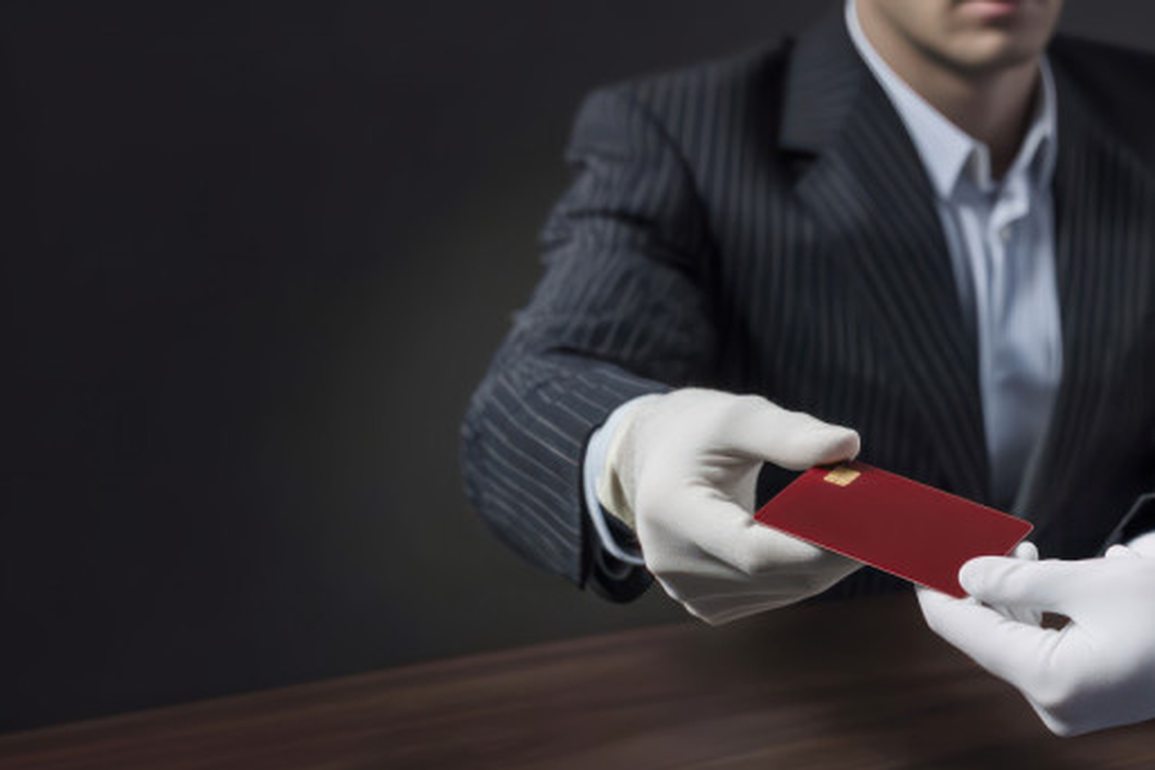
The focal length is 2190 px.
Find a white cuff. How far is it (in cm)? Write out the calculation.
Pixel: (593, 487)
Edge pixels: (606, 415), (622, 575)
Apparent size = √((622 - 606)² + (575 - 415)²) = 161 px
Real size ≈ 8.6 cm
Distance = focal length · real size / apparent size = 2190 · 8.6 / 161 = 117.0 cm
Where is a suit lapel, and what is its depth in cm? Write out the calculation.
Pixel: (888, 244)
Edge pixels: (811, 32), (982, 496)
Apparent size = √((982 - 811)² + (496 - 32)²) = 495 px
Real size ≈ 31.6 cm
Distance = focal length · real size / apparent size = 2190 · 31.6 / 495 = 139.8 cm
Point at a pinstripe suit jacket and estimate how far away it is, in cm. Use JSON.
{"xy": [876, 316], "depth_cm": 140.4}
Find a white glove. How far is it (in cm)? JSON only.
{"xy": [1108, 636], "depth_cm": 95.2}
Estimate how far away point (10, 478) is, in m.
1.822
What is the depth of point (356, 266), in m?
1.880
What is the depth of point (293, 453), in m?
1.910
